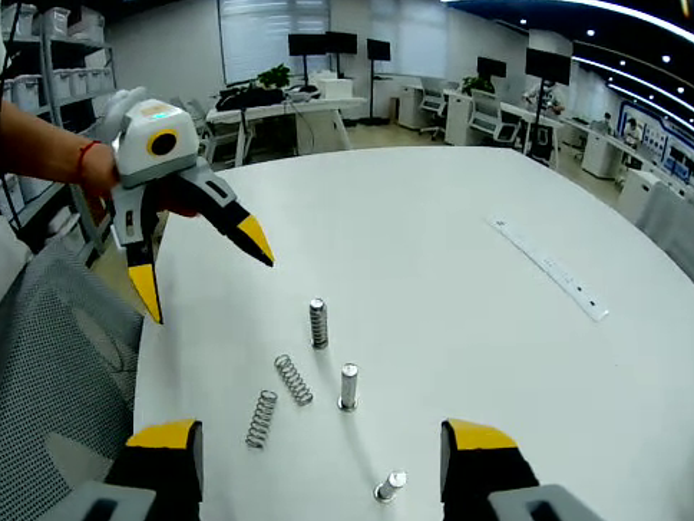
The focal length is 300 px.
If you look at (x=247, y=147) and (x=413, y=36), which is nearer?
(x=247, y=147)

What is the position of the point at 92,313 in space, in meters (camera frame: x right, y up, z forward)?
(-0.298, -0.057, 0.258)

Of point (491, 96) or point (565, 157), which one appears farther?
point (565, 157)

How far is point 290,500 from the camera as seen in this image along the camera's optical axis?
0.565 feet

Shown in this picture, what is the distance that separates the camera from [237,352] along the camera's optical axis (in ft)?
0.941

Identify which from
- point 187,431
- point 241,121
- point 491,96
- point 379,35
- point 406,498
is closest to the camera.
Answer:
point 187,431

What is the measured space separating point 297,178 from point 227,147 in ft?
6.282

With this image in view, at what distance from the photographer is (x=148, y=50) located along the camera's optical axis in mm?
2886

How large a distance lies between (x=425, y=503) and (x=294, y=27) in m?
5.028

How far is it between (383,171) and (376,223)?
261mm

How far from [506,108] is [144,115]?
150.51 inches

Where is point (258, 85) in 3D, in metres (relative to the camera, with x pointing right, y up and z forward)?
(-0.869, 1.841, 2.668)

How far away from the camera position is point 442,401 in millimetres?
247

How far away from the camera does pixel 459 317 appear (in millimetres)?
332

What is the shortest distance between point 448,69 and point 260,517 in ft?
19.421

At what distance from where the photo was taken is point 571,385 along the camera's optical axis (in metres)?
0.245

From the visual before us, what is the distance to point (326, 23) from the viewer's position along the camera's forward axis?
357.7 cm

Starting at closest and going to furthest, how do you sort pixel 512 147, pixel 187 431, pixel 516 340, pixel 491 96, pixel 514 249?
pixel 187 431 → pixel 516 340 → pixel 514 249 → pixel 491 96 → pixel 512 147

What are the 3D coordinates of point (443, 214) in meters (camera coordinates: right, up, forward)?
(0.179, 0.086, 0.536)

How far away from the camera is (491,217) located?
1.764 ft

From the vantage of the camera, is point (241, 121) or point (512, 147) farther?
point (512, 147)

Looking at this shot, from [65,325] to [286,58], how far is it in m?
4.739

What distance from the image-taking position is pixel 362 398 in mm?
251
